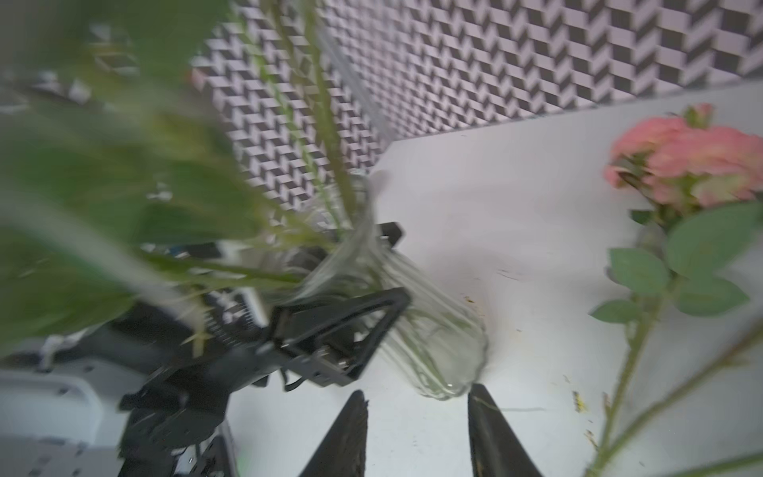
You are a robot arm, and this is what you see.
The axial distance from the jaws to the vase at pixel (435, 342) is 103 mm.
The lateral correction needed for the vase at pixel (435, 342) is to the right.
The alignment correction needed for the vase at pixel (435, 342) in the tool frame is 33 mm right and 79 mm down.
